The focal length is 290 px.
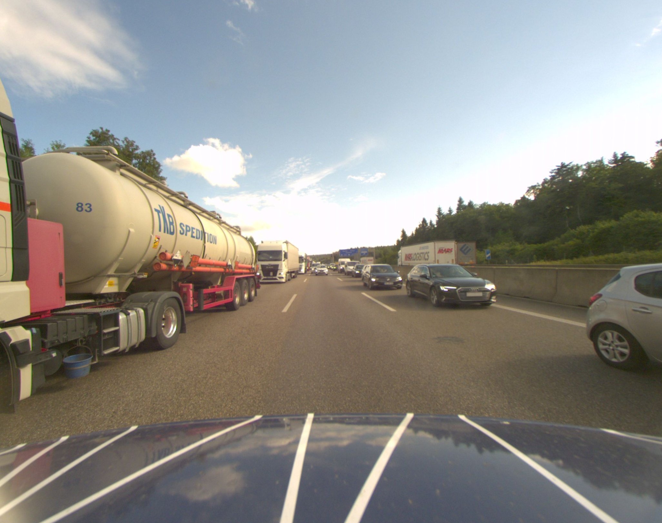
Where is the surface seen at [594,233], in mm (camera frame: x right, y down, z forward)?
(36414, -3856, 43750)

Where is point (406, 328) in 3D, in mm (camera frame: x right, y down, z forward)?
(1867, 1701, 7535)

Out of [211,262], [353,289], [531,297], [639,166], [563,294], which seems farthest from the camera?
[639,166]

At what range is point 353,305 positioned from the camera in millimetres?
11904

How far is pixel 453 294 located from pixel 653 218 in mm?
41136

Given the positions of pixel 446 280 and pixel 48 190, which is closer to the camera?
pixel 48 190

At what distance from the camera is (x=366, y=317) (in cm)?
923

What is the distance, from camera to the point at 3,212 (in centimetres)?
255

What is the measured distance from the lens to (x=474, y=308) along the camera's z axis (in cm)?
936

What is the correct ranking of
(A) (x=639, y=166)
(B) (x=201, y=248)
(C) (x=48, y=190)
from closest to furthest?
(C) (x=48, y=190) < (B) (x=201, y=248) < (A) (x=639, y=166)

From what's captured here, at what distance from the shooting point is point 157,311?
200 inches

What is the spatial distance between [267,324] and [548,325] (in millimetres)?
7314

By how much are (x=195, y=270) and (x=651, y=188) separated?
115m

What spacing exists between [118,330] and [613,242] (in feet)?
175

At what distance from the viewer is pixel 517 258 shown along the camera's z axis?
55358 mm

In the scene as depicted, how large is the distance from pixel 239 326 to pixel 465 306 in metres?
6.97

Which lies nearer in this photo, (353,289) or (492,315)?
(492,315)

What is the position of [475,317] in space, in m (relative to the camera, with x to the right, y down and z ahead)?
(4.20, 1.66, 8.92)

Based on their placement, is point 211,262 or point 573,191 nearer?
point 211,262

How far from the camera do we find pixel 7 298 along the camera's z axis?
2.58m

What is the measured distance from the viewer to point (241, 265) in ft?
38.9

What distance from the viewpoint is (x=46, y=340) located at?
10.2 ft

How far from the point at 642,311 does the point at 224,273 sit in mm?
9265
